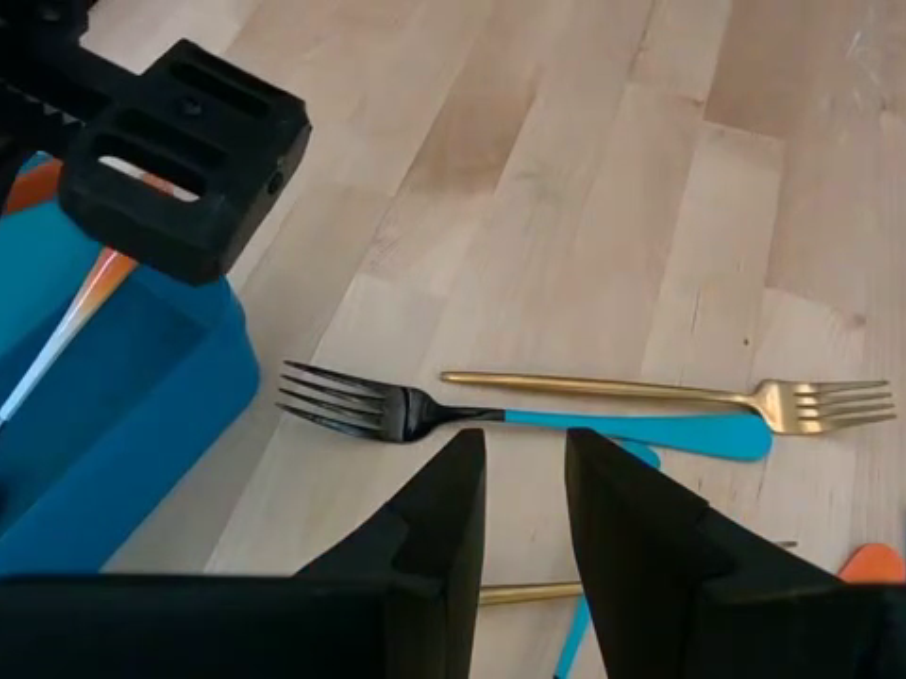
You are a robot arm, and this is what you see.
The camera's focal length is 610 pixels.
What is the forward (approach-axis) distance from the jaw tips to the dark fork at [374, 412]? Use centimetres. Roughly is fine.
14 cm.
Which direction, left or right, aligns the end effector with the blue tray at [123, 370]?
Left.
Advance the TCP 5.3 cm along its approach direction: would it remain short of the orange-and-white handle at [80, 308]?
Yes.
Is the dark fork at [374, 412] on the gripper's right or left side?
Left.
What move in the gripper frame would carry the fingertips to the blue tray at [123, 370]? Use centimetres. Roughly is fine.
Left 16 cm, down 5 cm, forward 15 cm.
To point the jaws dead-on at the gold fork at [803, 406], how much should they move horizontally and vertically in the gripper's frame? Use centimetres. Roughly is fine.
Right 13 cm, down 6 cm.
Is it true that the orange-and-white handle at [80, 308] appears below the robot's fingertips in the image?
No.
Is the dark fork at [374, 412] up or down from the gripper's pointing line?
Down.
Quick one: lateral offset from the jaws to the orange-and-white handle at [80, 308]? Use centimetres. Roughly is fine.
Left 16 cm.
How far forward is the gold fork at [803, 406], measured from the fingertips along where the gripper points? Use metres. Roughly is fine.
0.14 m.
